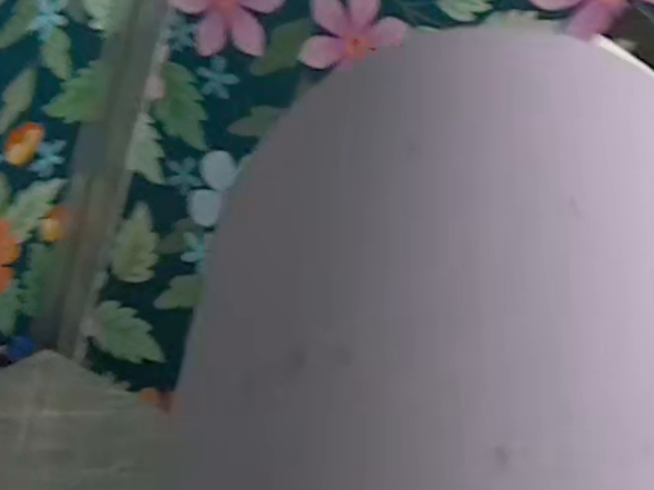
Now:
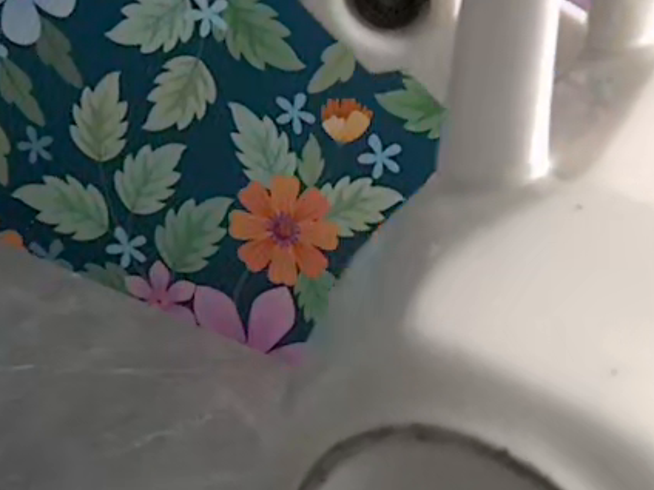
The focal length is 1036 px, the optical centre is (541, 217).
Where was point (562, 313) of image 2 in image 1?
moved
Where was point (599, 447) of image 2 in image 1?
moved
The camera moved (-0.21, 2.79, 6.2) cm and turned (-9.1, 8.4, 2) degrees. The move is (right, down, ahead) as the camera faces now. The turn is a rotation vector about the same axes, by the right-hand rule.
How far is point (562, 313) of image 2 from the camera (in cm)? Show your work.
In image 1: it moved, so can't triangulate
Depth: about 12.2 cm
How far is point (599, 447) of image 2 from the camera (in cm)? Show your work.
In image 1: it moved, so can't triangulate
Depth: about 11.4 cm
